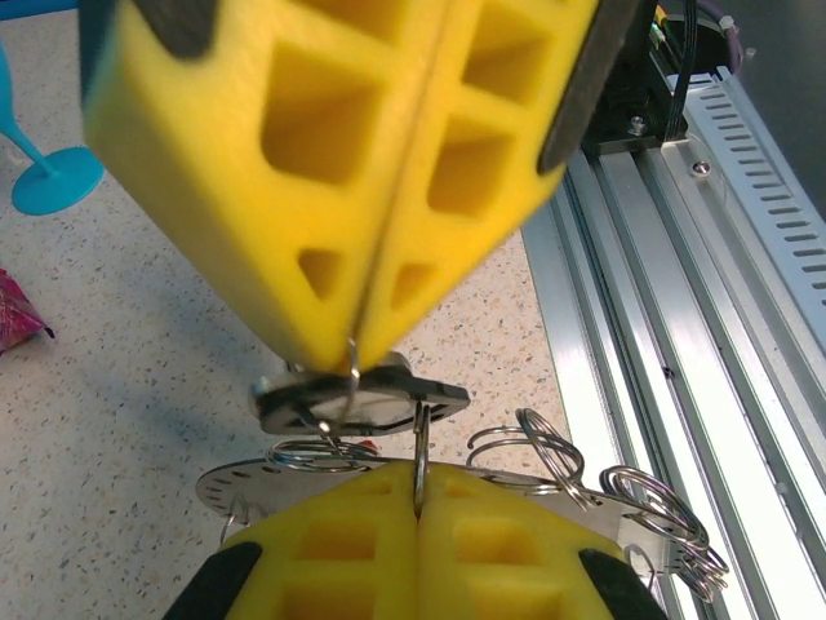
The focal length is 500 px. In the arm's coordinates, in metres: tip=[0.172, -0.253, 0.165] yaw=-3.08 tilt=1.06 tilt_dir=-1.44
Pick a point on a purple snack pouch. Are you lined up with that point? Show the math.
Purple snack pouch: pixel (21, 322)
Where the gripper would land if lowered straight down: (465, 577)
Gap right in the picture ≈ -0.252 m
Gap up in the picture ≈ 0.129 m
Picture right, in the arm's axes = (cos(yaw), sin(yaw)) = (cos(-3.08), sin(-3.08)) = (-0.998, -0.062)
Picture up, in the arm's axes = (-sin(yaw), cos(yaw)) = (0.062, -0.998)
Move = gap right × picture right + gap up × picture up = -0.252 × (-0.998, -0.062) + 0.129 × (0.062, -0.998) = (0.259, -0.113) m
New position = tip + move = (0.172, -0.253) + (0.259, -0.113) = (0.431, -0.366) m
Distance to move = √(0.259² + (-0.113)²) = 0.283 m
Lined up (within 0.02 m)? 0.283 ≥ 0.02, so no
